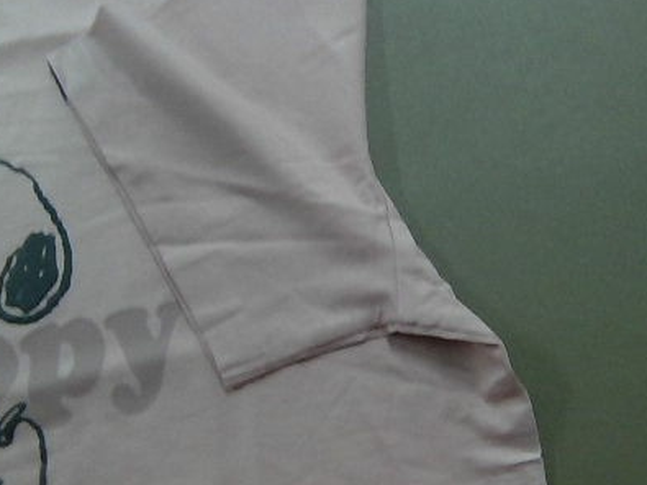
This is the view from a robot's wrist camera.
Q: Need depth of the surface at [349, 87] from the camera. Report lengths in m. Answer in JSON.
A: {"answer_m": 0.343}
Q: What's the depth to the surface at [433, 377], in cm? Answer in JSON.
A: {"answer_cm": 31.3}
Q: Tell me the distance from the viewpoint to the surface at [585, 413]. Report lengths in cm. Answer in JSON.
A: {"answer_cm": 29.9}
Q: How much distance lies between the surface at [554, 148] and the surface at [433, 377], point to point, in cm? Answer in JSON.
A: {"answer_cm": 11.2}
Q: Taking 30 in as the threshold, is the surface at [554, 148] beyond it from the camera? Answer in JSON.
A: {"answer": false}
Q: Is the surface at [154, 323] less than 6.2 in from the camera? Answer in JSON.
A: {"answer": false}
